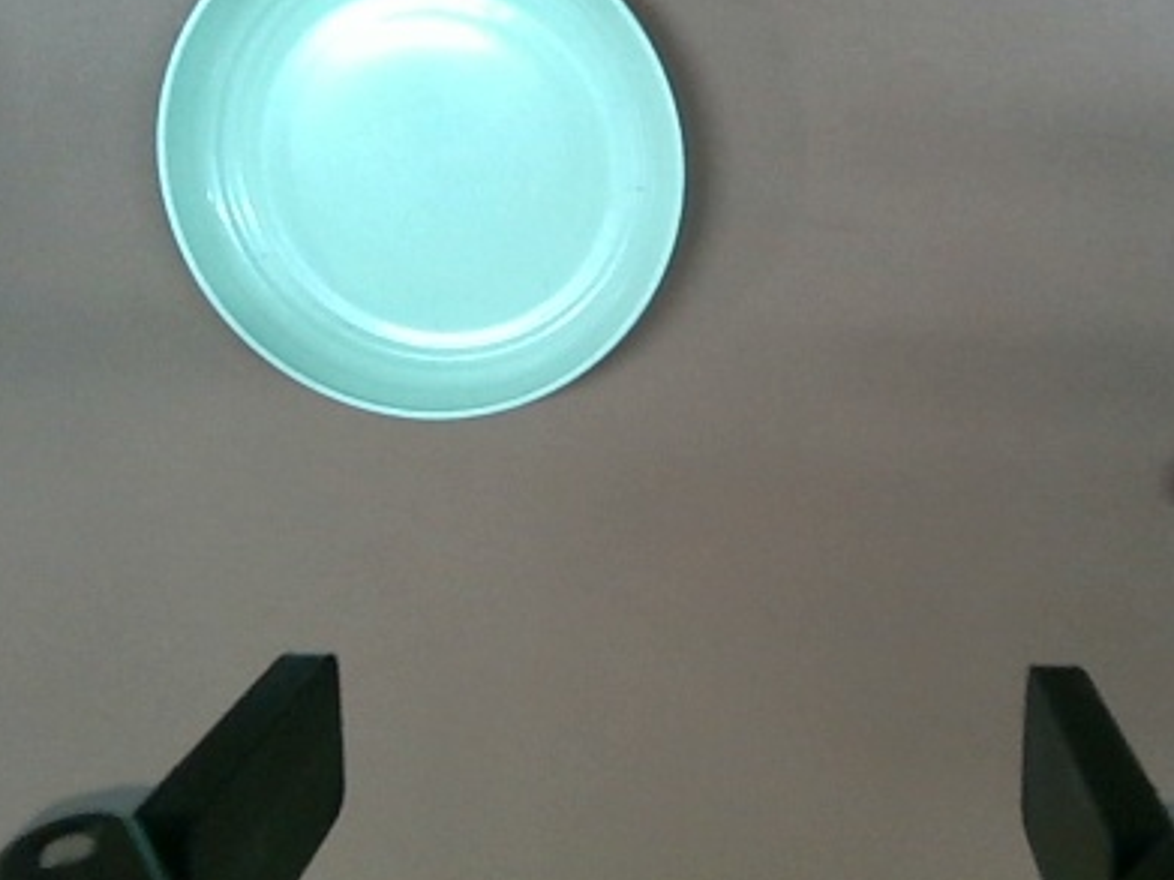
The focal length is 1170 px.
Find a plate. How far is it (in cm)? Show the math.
Position in the image: (424, 172)
Endpoints: (160, 156), (683, 156)
Size in the image = 683 − 160 = 523 px
True size ≈ 21.6 cm
Depth = focal length × true size ÷ size in the image = 1170 × 21.6 ÷ 523 = 48.3 cm
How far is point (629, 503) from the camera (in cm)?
55.2
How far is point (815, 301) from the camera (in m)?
0.52
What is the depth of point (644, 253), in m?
0.50
